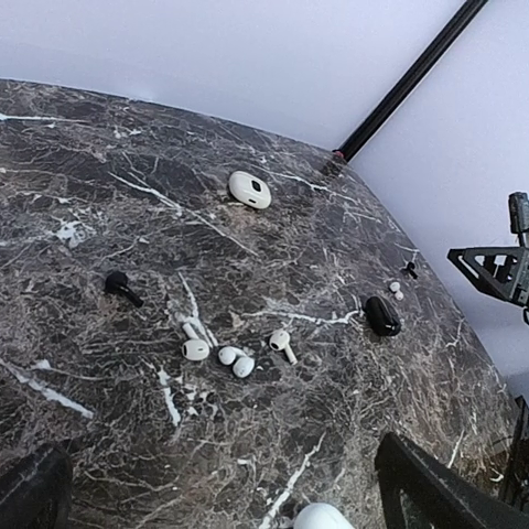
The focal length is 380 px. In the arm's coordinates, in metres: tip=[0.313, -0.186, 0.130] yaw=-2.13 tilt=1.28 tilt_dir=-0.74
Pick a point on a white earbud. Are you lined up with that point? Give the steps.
White earbud: pixel (281, 336)
Going straight down, the gripper lands at: (106, 513)
Error right in the picture ≈ 0.120 m
Error up in the picture ≈ 0.153 m
Picture right, in the arm's axes = (cos(yaw), sin(yaw)) = (cos(-2.13), sin(-2.13)) = (-0.531, -0.848)
Picture up, in the arm's axes = (-sin(yaw), cos(yaw)) = (0.848, -0.531)
Move = error right × picture right + error up × picture up = 0.120 × (-0.531, -0.848) + 0.153 × (0.848, -0.531) = (0.066, -0.183) m
Target = tip + move = (0.313, -0.186) + (0.066, -0.183) = (0.379, -0.369) m
Length of the move = √(0.066² + (-0.183)²) = 0.195 m
Lined up (within 0.02 m)? 0.195 ≥ 0.02, so no
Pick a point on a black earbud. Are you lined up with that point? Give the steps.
Black earbud: pixel (117, 281)
Going straight down, the gripper lands at: (106, 513)
Error right in the picture ≈ -0.021 m (measured in the arm's xy plane; from this camera angle, the point appears right of the landing spot)
Error up in the picture ≈ 0.148 m
Picture right, in the arm's axes = (cos(yaw), sin(yaw)) = (cos(-2.13), sin(-2.13)) = (-0.531, -0.848)
Picture up, in the arm's axes = (-sin(yaw), cos(yaw)) = (0.848, -0.531)
Move = error right × picture right + error up × picture up = -0.021 × (-0.531, -0.848) + 0.148 × (0.848, -0.531) = (0.137, -0.061) m
Target = tip + move = (0.313, -0.186) + (0.137, -0.061) = (0.450, -0.247) m
Length of the move = √(0.137² + (-0.061)²) = 0.150 m
Lined up (within 0.02 m)? 0.150 ≥ 0.02, so no
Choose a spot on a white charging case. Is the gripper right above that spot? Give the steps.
White charging case: pixel (249, 190)
Going straight down, the gripper lands at: (106, 513)
Error right in the picture ≈ 0.094 m
Error up in the picture ≈ 0.337 m
Picture right, in the arm's axes = (cos(yaw), sin(yaw)) = (cos(-2.13), sin(-2.13)) = (-0.531, -0.848)
Picture up, in the arm's axes = (-sin(yaw), cos(yaw)) = (0.848, -0.531)
Move = error right × picture right + error up × picture up = 0.094 × (-0.531, -0.848) + 0.337 × (0.848, -0.531) = (0.236, -0.259) m
Target = tip + move = (0.313, -0.186) + (0.236, -0.259) = (0.549, -0.445) m
Length of the move = √(0.236² + (-0.259)²) = 0.350 m
Lined up (within 0.02 m)? 0.350 ≥ 0.02, so no
